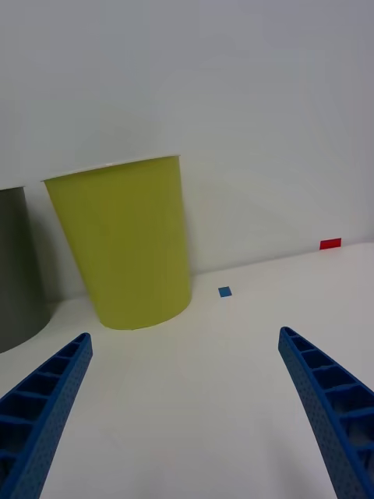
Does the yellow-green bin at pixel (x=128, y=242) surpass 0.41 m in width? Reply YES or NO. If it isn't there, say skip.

NO

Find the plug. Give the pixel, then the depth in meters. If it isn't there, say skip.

skip

